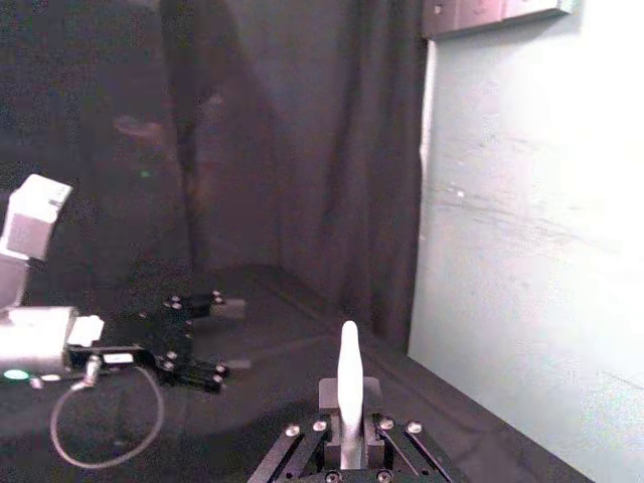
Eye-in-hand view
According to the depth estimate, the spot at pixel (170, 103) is 72.4 cm from the camera.
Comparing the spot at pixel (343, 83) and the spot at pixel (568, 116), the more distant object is the spot at pixel (343, 83).
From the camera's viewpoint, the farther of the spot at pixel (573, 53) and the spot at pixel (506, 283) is the spot at pixel (506, 283).
